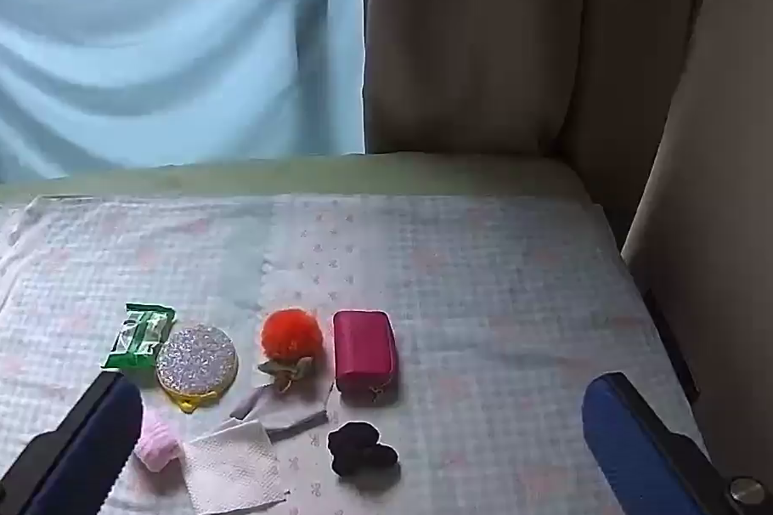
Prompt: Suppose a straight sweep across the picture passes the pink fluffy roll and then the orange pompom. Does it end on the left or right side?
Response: right

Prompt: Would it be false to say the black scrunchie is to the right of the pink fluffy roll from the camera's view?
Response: no

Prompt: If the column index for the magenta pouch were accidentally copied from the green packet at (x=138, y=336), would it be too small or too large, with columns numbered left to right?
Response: too small

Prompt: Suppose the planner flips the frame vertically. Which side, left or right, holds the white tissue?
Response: left

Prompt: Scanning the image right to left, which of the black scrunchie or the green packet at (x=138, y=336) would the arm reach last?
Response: the green packet

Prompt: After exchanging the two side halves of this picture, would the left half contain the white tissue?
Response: no

